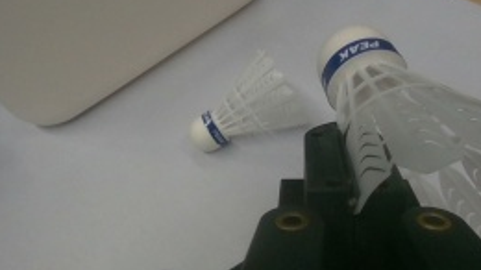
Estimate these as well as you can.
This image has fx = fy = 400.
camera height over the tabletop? 0.242 m.
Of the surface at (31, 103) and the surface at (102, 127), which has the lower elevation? The surface at (102, 127).
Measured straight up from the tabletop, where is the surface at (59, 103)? 0.028 m.
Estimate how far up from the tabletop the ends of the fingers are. 0.146 m.
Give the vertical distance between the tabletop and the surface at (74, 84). 0.035 m.
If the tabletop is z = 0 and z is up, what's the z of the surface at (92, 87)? 0.024 m.
